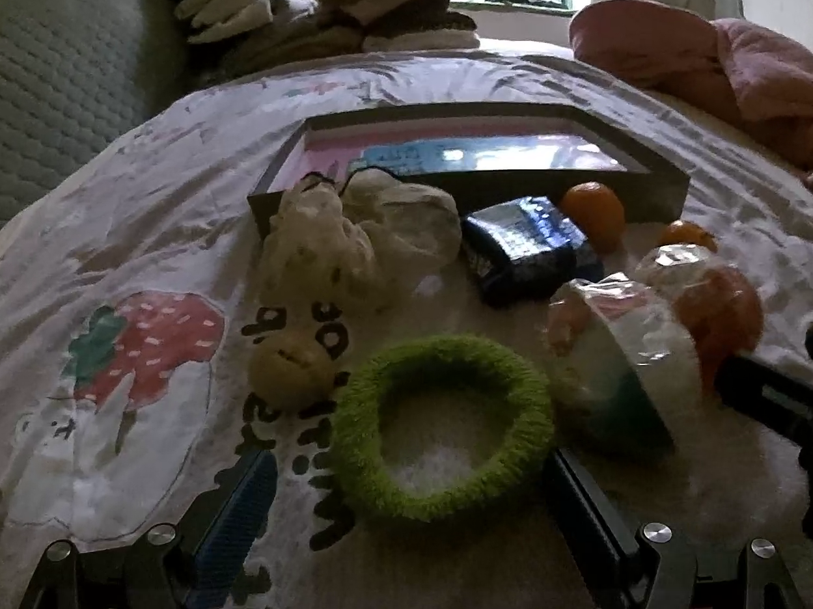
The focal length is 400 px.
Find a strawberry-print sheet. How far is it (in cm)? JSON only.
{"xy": [74, 392], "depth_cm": 15.7}
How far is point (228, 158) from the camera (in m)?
0.35
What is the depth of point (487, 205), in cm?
22.6
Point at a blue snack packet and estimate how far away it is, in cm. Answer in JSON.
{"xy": [523, 248], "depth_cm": 17.0}
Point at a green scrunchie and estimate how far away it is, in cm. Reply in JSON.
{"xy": [443, 359], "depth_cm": 14.0}
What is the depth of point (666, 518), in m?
0.10
